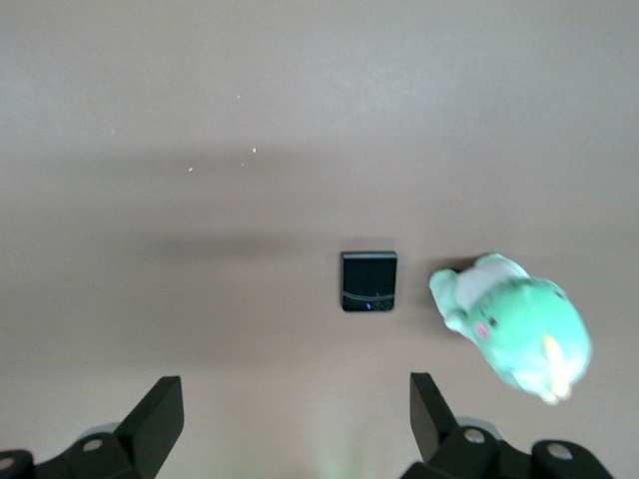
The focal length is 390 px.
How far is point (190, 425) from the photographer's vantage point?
0.587 meters

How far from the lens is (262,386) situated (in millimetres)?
567

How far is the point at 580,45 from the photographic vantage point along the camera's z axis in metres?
0.430

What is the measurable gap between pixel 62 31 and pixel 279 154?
26.7cm

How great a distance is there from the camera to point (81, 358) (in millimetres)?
546

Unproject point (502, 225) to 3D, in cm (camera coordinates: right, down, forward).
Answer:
(23.2, -2.1, 49.5)

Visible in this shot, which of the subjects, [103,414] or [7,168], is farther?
[103,414]

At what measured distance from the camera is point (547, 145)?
0.464m

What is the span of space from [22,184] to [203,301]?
0.262m

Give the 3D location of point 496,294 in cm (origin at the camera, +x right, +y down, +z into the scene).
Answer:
(17.2, 5.3, 38.0)

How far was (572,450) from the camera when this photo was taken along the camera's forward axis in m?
0.094

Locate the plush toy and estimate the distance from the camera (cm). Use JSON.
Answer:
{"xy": [514, 323], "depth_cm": 35.1}

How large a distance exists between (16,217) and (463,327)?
0.557m

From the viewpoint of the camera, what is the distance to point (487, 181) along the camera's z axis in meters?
0.477

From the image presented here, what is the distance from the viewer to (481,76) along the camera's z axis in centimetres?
43.8

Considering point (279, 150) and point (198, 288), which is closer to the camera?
point (279, 150)

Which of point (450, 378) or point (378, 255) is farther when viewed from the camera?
point (450, 378)

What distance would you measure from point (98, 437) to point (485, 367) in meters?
0.565
